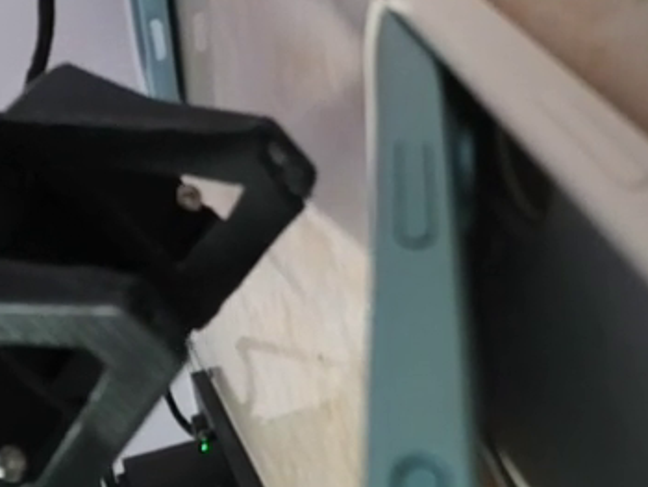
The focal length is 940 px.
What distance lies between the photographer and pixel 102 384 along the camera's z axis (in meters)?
0.150

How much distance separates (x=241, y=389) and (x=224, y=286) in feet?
0.942

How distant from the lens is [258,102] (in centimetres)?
28.0

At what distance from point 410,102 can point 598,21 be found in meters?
0.023

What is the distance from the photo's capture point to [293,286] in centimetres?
29.1

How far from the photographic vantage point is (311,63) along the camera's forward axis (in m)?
0.214

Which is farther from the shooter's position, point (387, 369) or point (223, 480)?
point (223, 480)

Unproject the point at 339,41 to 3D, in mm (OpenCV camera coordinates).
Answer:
(3, -41, 191)

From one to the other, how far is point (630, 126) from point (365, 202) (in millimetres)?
112

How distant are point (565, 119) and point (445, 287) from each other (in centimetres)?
2.5

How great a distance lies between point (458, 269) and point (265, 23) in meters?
0.181

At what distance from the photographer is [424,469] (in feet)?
0.202

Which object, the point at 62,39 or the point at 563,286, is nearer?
the point at 563,286

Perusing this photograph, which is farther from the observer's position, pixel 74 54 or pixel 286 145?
pixel 74 54

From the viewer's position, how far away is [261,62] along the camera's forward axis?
0.868 ft

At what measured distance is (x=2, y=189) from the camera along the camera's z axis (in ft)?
0.663

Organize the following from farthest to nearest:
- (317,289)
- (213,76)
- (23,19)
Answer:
1. (23,19)
2. (213,76)
3. (317,289)

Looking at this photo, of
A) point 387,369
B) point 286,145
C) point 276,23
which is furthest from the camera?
point 276,23

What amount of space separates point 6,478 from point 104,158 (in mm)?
65

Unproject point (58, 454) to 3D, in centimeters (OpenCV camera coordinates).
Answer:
(-4.9, 3.9, 17.0)

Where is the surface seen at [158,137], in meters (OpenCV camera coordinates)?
(-0.031, -0.019, 0.173)

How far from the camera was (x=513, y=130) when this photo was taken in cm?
9.2

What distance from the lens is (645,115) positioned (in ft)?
0.312
